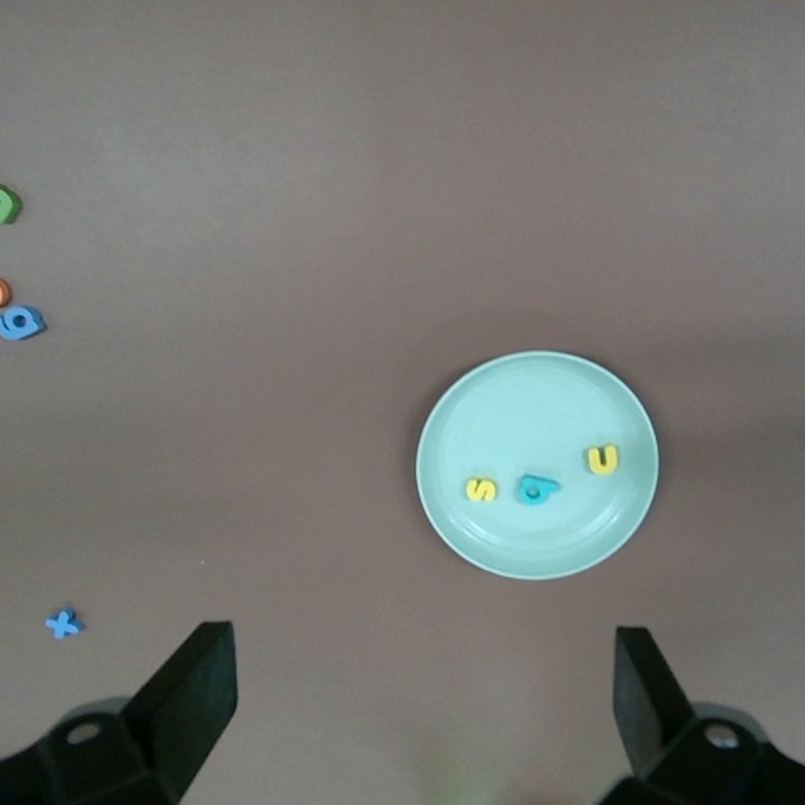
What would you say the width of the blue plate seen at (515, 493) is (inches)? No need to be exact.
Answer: 8 inches
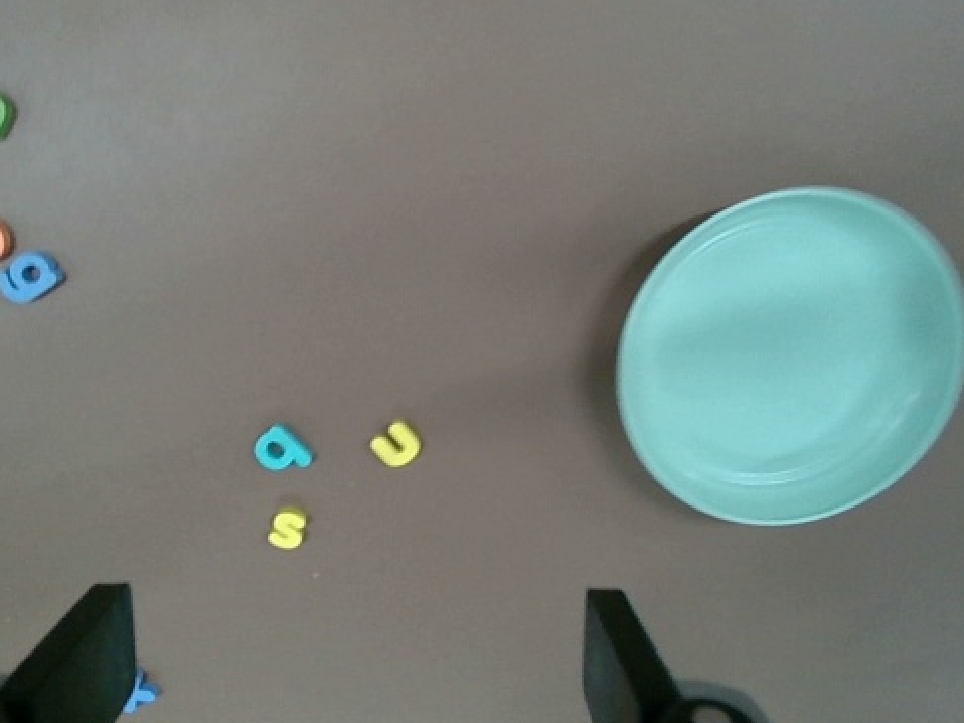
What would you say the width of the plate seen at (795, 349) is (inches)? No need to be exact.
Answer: 8 inches
